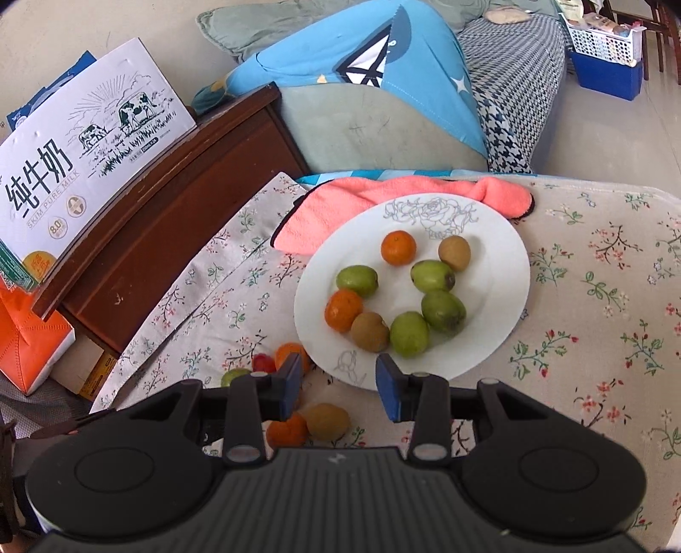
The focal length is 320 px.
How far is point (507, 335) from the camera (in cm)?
18.7
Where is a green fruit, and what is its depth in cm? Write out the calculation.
Position in the image: (410, 333)
Edges: (409, 311), (409, 357)
Size in the image = 357 - 311 = 46 px
Actual size ≈ 3.2 cm
Depth = focal length · actual size / size in the image = 320 · 3.2 / 46 = 22.3 cm
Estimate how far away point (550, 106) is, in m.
0.686
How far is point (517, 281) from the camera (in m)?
0.208
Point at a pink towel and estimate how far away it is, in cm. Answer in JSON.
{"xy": [334, 202], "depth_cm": 36.7}
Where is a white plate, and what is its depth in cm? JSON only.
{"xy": [493, 289], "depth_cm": 21.9}
